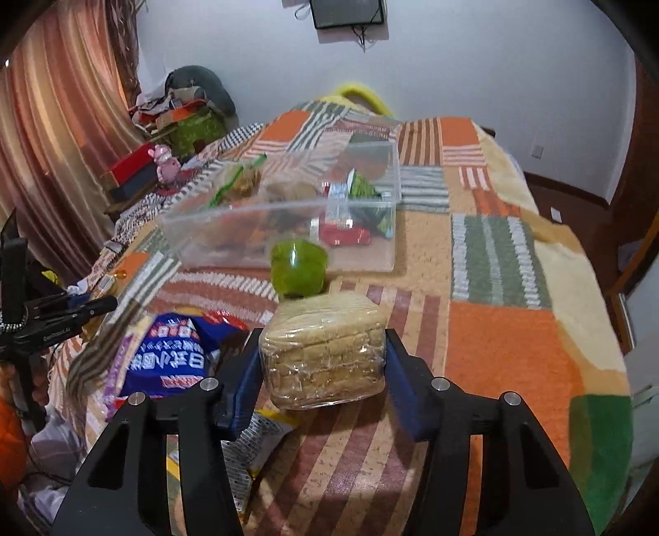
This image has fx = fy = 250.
Along the viewing direction, how far away is the spot at (x=177, y=369)? Answer in centimeters.

12.4 centimetres.

Point to the blue snack bag, then give the depth in centimeters.

(x=164, y=359), 12.7 centimetres

